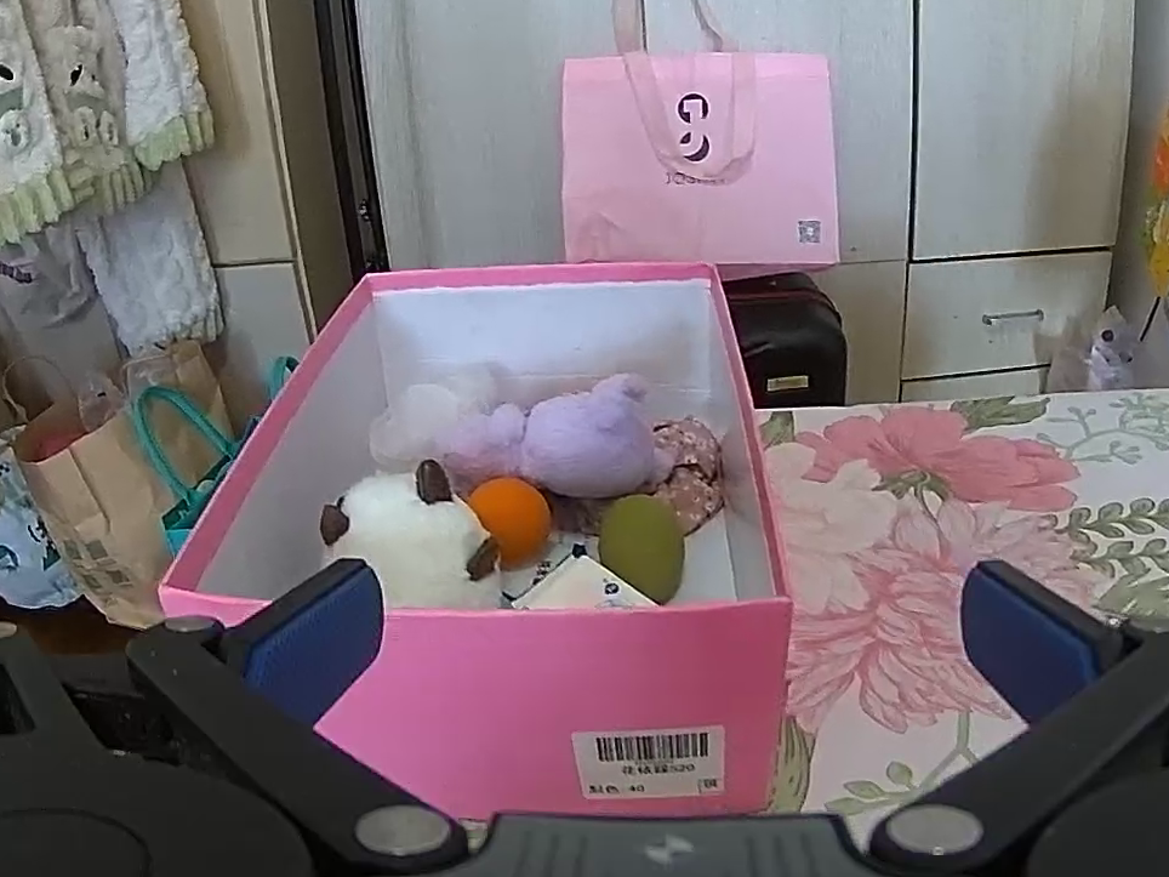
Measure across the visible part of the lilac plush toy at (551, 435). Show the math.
True size ≈ 4.7 cm
Edges: (543, 402), (567, 496)
Size in pixels = √((567 − 543)² + (496 − 402)²) = 97 px
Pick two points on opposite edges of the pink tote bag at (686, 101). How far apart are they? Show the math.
True size ≈ 31.1 cm
Edges: (562, 101), (830, 101)
Size in pixels = 830 − 562 = 268 px
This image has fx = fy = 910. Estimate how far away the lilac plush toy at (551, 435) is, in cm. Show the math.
Distance = focal length × true size / size in pixels = 910 × 4.7 / 97 = 44.1 cm
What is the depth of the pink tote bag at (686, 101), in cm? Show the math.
Distance = focal length × true size / size in pixels = 910 × 31.1 / 268 = 105.6 cm
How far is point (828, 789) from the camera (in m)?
0.312
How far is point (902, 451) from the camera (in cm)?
52.7
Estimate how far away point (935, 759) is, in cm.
32.0
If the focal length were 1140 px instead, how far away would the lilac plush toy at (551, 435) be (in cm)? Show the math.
Distance = focal length × true size / size in pixels = 1140 × 4.7 / 97 = 55.2 cm
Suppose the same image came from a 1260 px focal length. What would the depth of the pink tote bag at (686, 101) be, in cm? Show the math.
Distance = focal length × true size / size in pixels = 1260 × 31.1 / 268 = 146.2 cm
